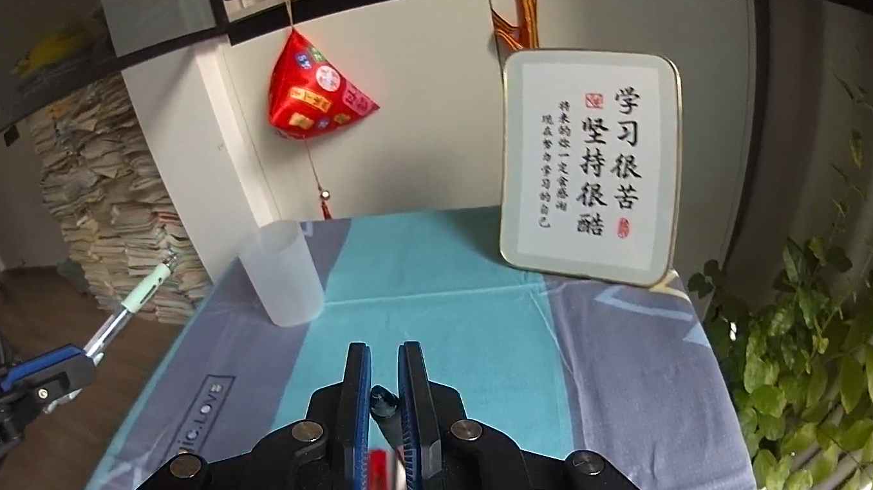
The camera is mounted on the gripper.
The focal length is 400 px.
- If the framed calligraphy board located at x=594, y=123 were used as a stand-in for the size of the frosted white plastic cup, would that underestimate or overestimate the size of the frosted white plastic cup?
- overestimate
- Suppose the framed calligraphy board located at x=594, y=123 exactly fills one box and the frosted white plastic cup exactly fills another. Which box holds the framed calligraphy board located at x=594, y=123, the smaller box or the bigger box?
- the bigger box
